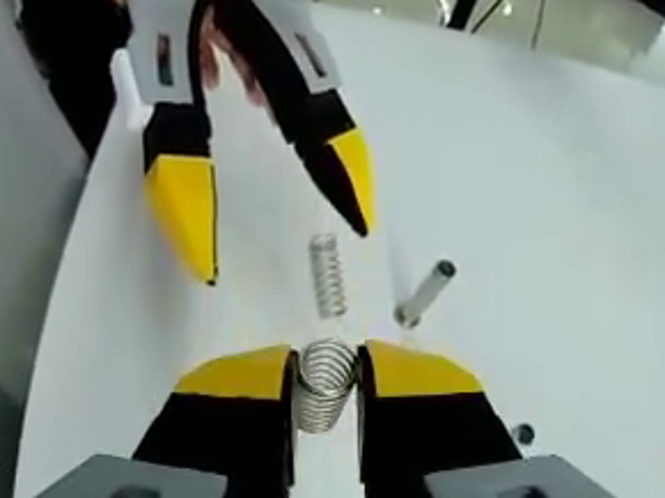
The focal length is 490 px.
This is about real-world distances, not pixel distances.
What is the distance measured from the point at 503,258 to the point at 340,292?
0.433 ft

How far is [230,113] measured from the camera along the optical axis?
36.0cm

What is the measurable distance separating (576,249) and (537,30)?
108.00 inches

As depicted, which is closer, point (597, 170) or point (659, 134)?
point (597, 170)

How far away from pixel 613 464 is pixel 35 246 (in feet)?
1.264

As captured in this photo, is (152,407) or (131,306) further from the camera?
(131,306)

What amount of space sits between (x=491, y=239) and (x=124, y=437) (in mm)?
278

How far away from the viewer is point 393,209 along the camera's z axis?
0.345 m

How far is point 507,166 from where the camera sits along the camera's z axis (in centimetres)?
40.9

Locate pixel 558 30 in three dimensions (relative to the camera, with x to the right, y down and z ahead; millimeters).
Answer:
(1499, -1331, 2674)

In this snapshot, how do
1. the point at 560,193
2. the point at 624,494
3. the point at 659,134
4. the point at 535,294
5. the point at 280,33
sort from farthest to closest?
the point at 659,134
the point at 560,193
the point at 535,294
the point at 624,494
the point at 280,33

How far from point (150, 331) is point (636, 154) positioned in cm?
53.3

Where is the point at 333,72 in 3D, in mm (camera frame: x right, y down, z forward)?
(1, -82, 215)

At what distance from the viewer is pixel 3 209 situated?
0.733 feet

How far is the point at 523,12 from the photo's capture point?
2.692 m

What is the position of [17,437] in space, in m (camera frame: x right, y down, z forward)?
(-0.172, 0.119, 0.219)

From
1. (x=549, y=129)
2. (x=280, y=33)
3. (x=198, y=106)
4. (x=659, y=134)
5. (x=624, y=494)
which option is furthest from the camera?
(x=659, y=134)

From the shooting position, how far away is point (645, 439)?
0.905 ft

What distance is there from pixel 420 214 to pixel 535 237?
100mm

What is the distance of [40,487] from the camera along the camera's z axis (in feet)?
0.599

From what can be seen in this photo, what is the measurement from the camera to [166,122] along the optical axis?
0.172 metres

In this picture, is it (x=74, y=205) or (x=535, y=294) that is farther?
(x=535, y=294)

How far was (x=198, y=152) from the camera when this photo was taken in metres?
0.176
